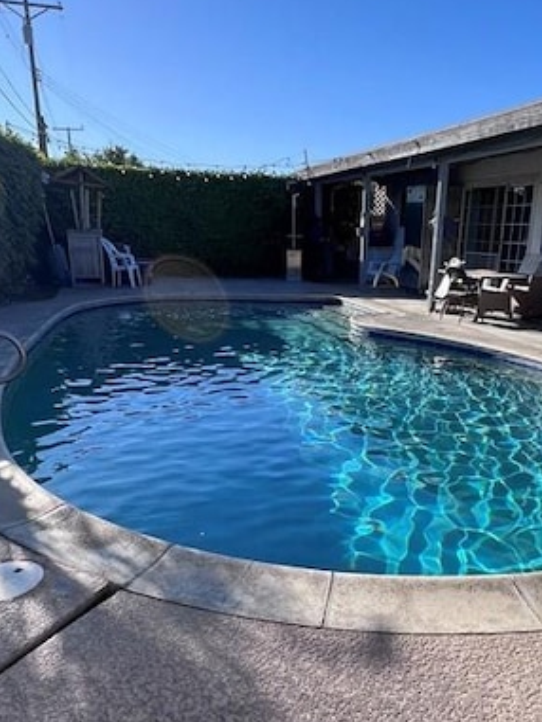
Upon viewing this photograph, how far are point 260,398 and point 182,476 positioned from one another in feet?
7.76

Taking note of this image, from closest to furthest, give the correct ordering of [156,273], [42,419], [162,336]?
[42,419] < [162,336] < [156,273]

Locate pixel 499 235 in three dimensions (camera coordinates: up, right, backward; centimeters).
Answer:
(252, 484, -1360)

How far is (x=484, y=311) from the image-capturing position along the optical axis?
1062 cm

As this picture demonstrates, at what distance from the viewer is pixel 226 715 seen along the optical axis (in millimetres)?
2023

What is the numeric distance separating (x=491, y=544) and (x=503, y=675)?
1902mm

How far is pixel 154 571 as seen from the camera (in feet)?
9.67

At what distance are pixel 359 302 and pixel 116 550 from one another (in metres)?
10.4

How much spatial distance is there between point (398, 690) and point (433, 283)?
34.7 ft

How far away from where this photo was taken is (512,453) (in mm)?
5461

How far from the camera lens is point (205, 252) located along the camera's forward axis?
17.3m

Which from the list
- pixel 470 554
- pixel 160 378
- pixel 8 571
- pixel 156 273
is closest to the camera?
pixel 8 571

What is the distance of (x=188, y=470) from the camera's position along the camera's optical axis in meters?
5.28

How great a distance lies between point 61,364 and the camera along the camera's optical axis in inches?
349

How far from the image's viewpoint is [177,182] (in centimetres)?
1669

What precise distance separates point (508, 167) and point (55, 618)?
41.6 feet

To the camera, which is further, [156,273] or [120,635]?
[156,273]

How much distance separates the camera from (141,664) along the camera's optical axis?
2297mm

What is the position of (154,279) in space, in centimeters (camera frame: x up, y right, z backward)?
(180, -268, -1622)

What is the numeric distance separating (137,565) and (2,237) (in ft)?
33.6

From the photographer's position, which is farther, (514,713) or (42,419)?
(42,419)

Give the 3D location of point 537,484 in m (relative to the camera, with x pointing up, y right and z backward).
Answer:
(-0.98, 2.11, -4.83)

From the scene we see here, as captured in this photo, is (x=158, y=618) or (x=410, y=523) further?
(x=410, y=523)
